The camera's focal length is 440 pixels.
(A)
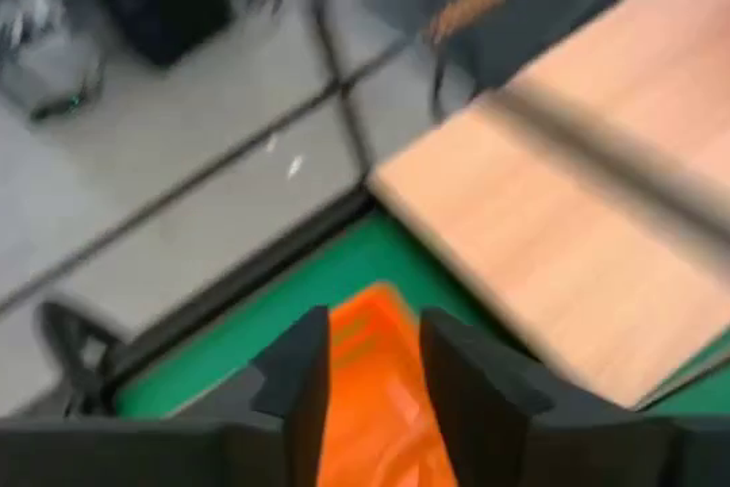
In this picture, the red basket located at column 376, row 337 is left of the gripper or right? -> Right
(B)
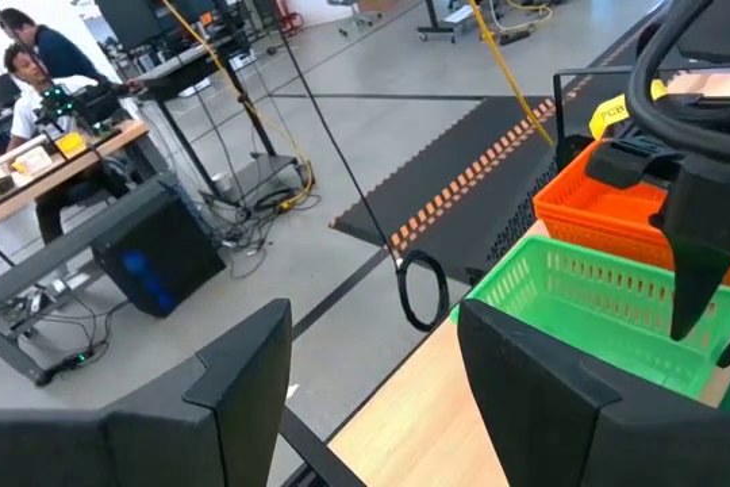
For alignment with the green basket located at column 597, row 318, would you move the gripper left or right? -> Right
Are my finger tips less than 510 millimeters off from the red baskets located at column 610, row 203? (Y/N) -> Y
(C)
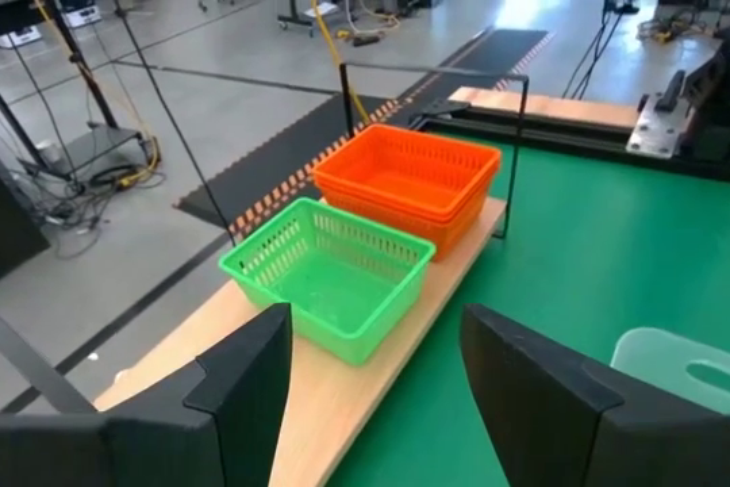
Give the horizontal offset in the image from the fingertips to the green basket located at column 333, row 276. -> 14 millimeters left
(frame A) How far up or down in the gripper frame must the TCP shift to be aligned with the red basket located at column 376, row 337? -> 85 millimeters down
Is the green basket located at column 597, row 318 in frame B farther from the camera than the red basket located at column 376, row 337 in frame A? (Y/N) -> Y
